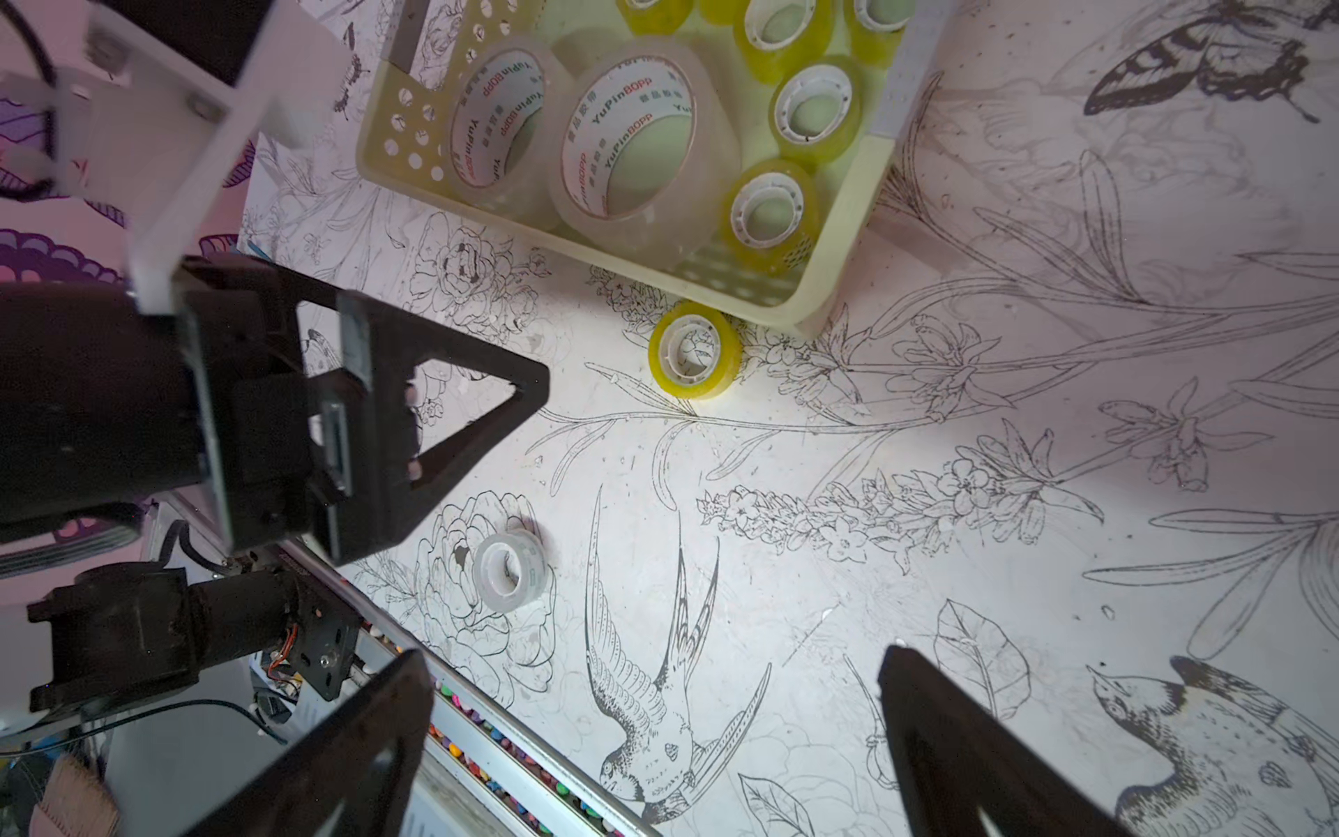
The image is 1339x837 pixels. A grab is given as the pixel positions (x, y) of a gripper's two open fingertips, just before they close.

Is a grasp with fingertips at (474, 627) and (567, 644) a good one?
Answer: No

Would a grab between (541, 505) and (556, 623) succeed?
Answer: No

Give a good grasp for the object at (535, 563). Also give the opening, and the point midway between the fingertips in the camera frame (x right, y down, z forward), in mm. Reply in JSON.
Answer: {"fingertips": [[504, 515], [527, 624]], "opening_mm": 68, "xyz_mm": [-93, 97, 310]}

